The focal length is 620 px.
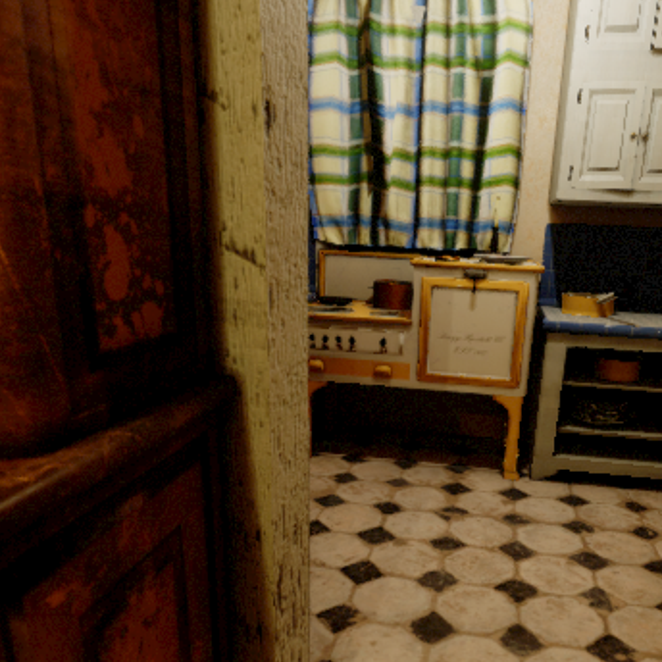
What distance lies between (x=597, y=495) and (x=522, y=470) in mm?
427

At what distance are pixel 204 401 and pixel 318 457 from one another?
7.99ft

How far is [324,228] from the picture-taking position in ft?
11.9

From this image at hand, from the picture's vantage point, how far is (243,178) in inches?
39.3

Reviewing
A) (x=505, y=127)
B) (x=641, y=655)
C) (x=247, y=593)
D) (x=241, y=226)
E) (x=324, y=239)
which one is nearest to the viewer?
(x=241, y=226)

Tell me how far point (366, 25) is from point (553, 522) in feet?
8.55

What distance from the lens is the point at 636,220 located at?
3.24 m

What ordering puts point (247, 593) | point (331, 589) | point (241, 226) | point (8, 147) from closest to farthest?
point (8, 147)
point (241, 226)
point (247, 593)
point (331, 589)

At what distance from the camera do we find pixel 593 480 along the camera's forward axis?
2.96 m

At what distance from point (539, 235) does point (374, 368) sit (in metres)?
1.21

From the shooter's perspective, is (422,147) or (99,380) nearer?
(99,380)

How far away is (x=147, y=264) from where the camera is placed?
0.86 meters

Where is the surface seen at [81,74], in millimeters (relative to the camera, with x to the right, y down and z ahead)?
(-255, -262, 734)

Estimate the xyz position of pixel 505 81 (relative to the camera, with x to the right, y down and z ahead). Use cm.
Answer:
(89, -122, 321)

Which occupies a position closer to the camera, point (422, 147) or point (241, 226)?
point (241, 226)

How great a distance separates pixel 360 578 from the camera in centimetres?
209

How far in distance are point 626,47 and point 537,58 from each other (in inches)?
23.8

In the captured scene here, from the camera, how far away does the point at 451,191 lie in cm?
340

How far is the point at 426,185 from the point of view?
11.3 ft

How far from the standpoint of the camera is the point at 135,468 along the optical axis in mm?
814

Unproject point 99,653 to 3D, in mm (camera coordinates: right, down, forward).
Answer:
(-281, 396, 739)

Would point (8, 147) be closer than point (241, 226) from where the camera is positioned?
Yes

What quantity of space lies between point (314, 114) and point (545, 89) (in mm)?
1215
